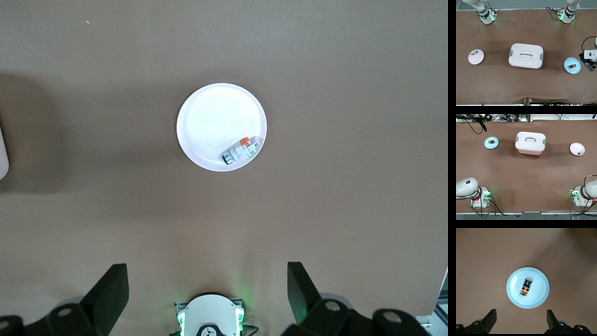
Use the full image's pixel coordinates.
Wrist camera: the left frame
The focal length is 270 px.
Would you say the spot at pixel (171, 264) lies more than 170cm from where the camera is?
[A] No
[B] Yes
A
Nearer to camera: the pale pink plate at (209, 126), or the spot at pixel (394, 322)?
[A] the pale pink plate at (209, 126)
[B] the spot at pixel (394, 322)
B
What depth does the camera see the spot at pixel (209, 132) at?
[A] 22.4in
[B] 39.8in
A
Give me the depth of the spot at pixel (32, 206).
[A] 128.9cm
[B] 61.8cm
B
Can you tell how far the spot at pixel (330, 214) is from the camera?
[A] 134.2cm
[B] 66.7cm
B
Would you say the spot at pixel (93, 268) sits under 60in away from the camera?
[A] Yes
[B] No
A
